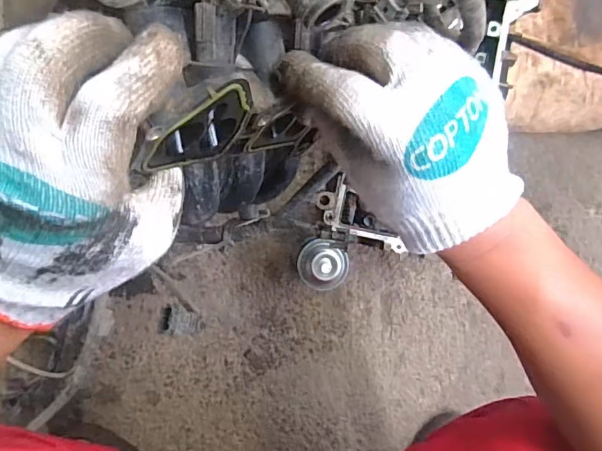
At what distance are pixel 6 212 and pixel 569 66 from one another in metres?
0.751

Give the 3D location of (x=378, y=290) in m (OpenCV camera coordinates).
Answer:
(0.112, 0.092, 0.689)

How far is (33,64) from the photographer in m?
0.169

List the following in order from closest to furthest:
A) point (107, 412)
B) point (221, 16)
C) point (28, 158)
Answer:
1. point (28, 158)
2. point (221, 16)
3. point (107, 412)

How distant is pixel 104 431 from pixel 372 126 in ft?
2.064

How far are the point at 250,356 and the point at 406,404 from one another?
232 mm

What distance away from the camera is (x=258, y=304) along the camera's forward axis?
0.681 m

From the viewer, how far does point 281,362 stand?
68.3 centimetres

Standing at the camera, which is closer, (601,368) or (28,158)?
(28,158)

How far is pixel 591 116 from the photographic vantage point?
0.685 m

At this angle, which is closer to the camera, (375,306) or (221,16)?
(221,16)

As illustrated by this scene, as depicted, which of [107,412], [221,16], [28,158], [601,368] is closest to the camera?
[28,158]

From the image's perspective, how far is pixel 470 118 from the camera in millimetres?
231

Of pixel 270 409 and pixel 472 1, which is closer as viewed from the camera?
pixel 472 1

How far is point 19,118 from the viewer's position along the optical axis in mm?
176

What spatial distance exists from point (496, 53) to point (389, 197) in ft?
1.375

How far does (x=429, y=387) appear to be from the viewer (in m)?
0.697

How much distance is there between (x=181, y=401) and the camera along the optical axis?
679mm

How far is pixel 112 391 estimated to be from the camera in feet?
2.201

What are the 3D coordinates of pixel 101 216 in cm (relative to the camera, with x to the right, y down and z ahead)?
(-8.4, -0.5, 20.4)

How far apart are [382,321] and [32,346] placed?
47.9 cm

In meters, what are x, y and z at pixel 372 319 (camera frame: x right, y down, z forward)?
(0.103, 0.132, 0.690)

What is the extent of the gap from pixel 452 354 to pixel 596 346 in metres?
0.440
